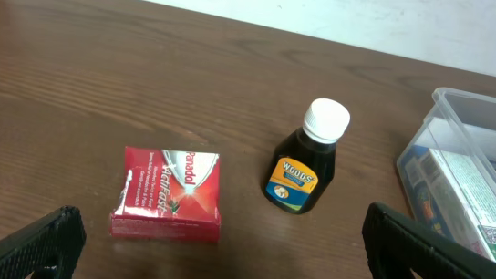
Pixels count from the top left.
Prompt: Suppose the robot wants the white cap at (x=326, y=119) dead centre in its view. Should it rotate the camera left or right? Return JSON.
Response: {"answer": "right"}

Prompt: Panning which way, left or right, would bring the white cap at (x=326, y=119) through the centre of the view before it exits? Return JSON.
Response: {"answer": "right"}

